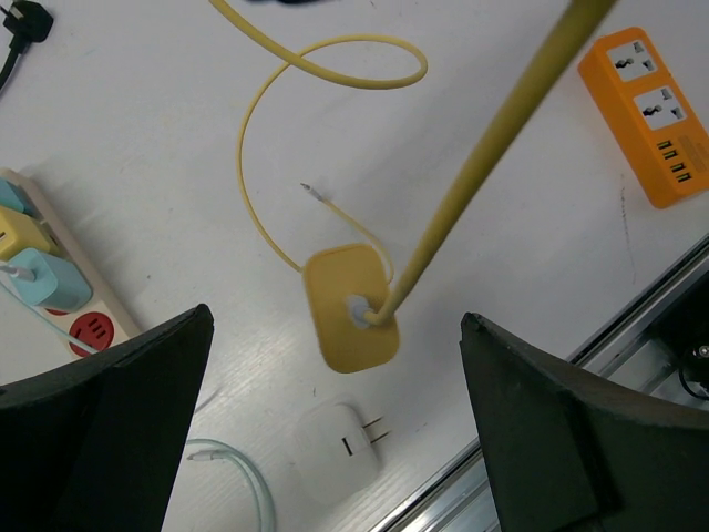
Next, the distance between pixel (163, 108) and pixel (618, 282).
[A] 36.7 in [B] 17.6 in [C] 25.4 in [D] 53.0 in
[B] 17.6 in
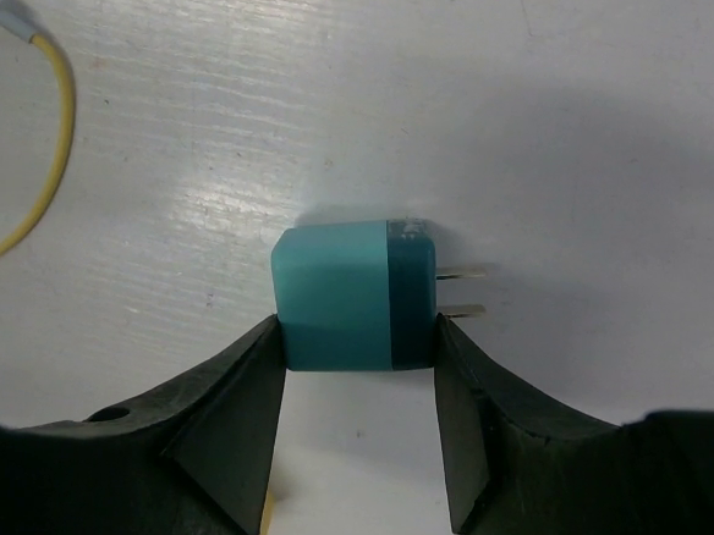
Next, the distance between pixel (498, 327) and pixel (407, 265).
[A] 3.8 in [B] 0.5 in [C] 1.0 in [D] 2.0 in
[D] 2.0 in
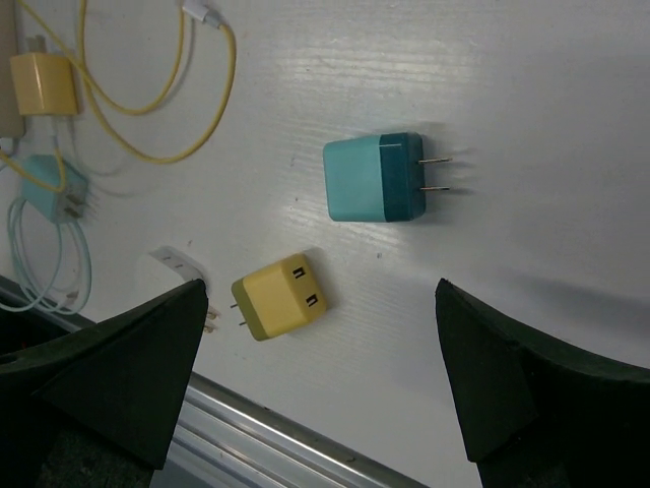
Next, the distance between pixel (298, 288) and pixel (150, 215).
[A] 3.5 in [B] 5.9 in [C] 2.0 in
[B] 5.9 in
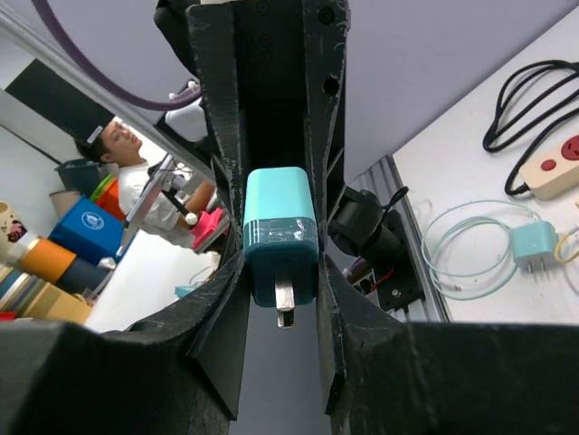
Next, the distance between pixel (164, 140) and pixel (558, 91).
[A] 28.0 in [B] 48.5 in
[A] 28.0 in
